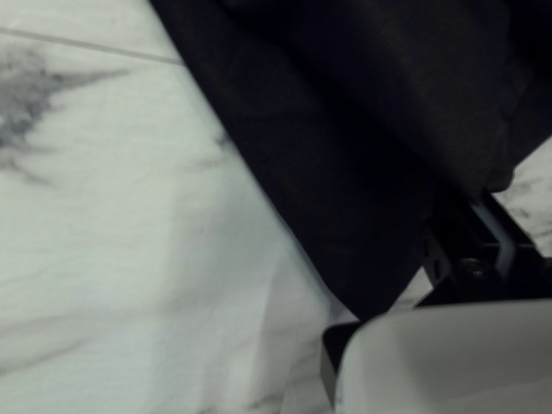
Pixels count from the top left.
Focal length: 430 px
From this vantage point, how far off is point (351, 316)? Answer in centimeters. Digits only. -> 27.4
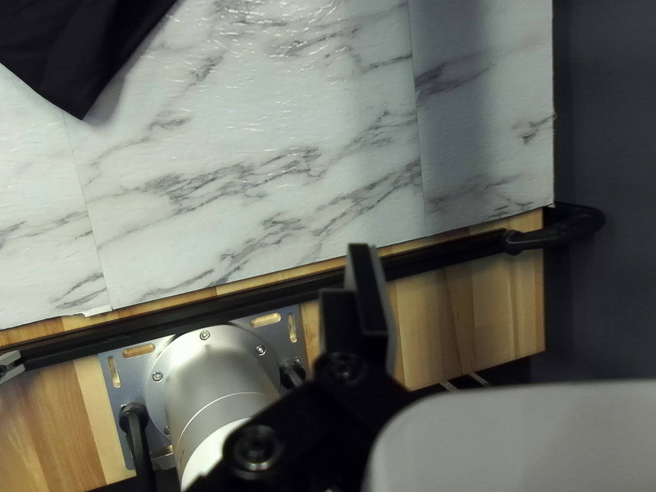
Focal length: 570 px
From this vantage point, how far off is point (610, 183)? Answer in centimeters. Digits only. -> 62.2
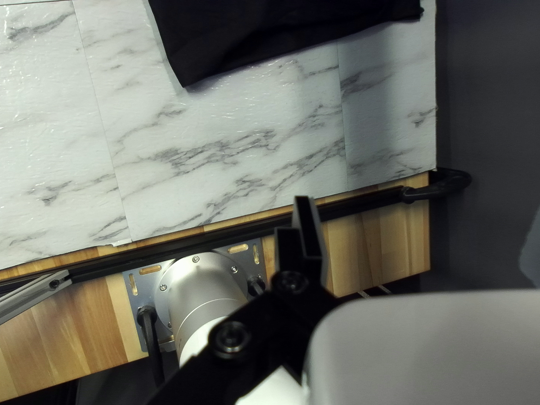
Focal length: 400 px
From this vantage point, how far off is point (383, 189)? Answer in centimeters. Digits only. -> 59.8
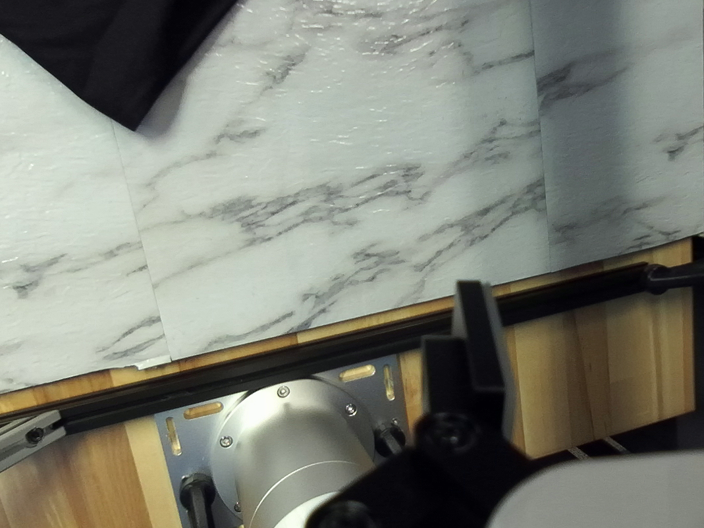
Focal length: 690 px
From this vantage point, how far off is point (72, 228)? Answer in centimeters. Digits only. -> 46.5
